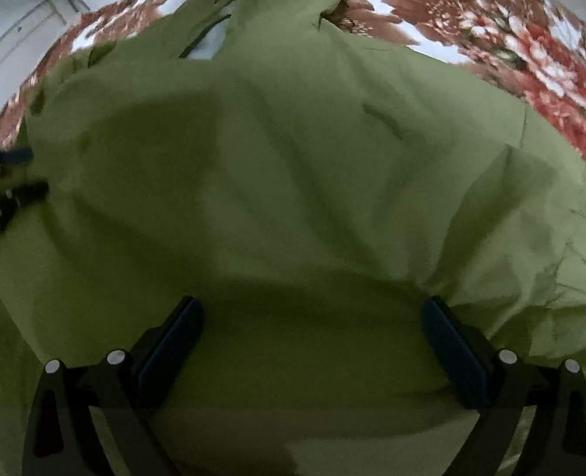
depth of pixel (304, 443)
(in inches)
Around 3 inches.
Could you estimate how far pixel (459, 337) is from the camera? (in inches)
It's roughly 3 inches from the lens.
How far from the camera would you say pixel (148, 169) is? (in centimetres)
Close to 12 centimetres.
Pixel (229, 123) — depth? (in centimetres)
Roughly 13 centimetres from the viewpoint.
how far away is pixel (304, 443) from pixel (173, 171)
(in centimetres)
Just about 13 centimetres.
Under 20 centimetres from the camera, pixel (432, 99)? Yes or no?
Yes.
